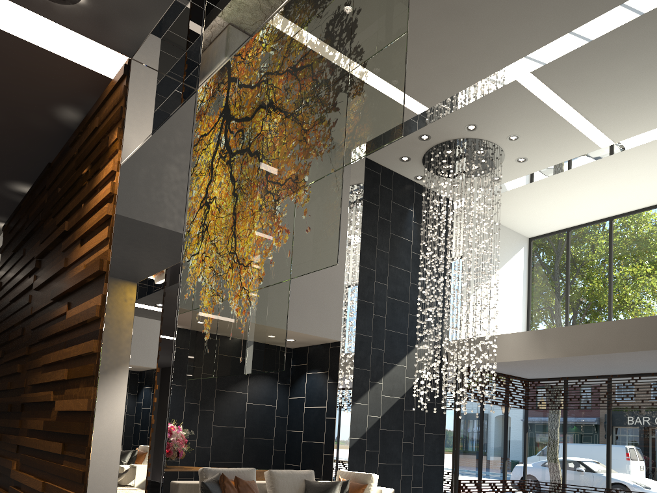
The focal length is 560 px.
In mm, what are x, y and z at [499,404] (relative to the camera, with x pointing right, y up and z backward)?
(3417, -3089, -10776)

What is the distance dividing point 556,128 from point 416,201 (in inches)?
103

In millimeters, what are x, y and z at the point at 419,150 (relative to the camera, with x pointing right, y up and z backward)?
(1456, 1478, -9583)

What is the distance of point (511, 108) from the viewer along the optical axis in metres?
8.38

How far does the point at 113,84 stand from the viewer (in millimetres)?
2669

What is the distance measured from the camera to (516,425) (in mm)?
11212

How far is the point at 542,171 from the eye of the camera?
9951 millimetres

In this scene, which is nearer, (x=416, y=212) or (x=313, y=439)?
(x=313, y=439)

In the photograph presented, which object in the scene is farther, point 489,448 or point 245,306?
point 489,448

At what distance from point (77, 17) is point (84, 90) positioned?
491 mm

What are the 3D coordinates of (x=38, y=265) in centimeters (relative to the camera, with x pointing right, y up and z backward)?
(-170, -11, -335)

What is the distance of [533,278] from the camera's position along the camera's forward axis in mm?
12385

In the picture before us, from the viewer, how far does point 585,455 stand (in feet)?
33.6

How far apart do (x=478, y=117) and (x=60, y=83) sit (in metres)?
6.81

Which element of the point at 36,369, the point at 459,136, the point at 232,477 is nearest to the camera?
the point at 36,369

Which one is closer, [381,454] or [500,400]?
[381,454]

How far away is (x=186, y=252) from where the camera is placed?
483 centimetres

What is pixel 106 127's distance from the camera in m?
2.65

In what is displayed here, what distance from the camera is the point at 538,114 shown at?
8482mm

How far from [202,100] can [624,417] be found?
916 cm

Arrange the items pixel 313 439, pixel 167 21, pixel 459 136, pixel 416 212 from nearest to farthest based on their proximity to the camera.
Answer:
1. pixel 167 21
2. pixel 313 439
3. pixel 459 136
4. pixel 416 212

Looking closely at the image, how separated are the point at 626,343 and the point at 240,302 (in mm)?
6634

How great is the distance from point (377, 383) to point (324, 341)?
114 cm
